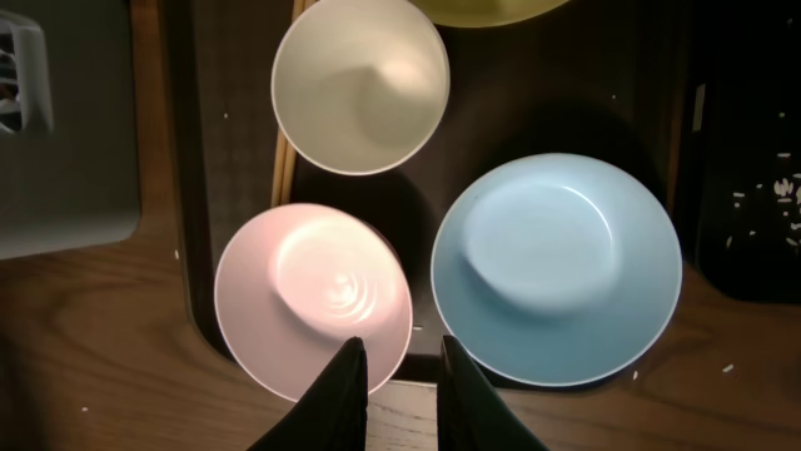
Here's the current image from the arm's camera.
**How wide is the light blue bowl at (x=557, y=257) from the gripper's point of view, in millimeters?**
117 mm

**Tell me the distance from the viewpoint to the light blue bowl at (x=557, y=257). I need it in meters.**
0.240 m

